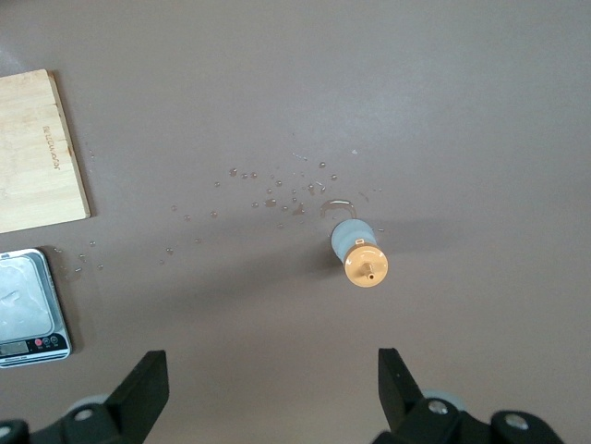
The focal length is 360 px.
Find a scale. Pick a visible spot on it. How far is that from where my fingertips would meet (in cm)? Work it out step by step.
Where the fingertips would meet: pixel (274, 353), depth ≈ 16.4 cm
Scale: pixel (33, 335), depth ≈ 61.1 cm
Ahead = object depth - fingertip depth = 61.1 - 16.4 = 44.7 cm
Right of the fingertips ≈ -44.5 cm
Down from the fingertips ≈ 13.3 cm
Total distance = sqrt(ahead^2 + right^2 + down^2) = sqrt(44.7^2 + (-44.5)^2 + 13.3^2) = 64.5 cm
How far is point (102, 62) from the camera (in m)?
0.563
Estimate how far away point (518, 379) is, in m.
0.627
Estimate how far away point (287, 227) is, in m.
0.597
